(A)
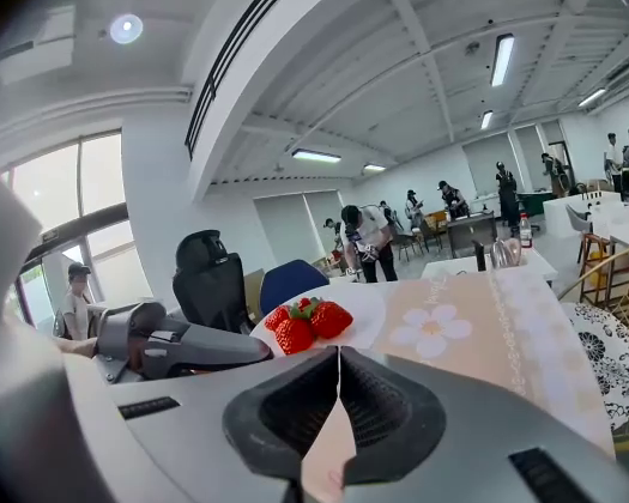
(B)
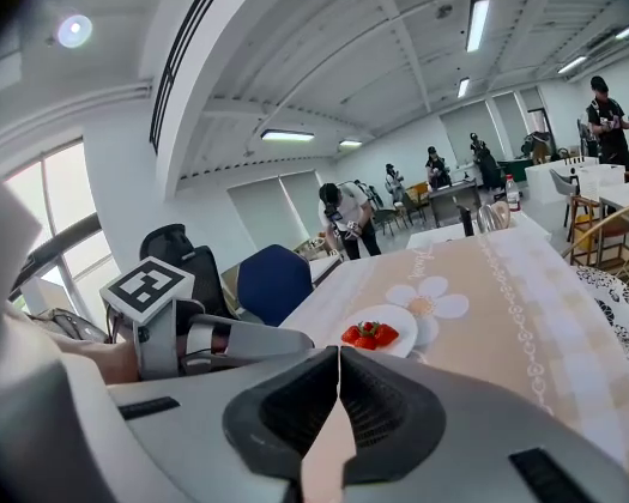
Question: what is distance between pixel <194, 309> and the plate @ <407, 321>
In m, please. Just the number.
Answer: 0.28

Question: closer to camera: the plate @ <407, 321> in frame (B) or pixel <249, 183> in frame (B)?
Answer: plate @ <407, 321> in frame (B)

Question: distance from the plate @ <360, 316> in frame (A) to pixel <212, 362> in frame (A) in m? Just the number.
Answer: 0.13

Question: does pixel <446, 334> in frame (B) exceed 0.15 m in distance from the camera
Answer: yes

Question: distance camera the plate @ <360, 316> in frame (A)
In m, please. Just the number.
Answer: 0.15

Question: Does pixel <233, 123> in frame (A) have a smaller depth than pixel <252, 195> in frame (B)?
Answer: yes

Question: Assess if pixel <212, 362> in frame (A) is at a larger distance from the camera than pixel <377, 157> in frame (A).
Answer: no

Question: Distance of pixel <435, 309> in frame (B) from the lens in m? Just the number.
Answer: 0.26

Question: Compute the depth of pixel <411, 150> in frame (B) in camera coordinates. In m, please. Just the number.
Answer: 4.13

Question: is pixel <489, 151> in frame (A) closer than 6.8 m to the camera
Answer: yes

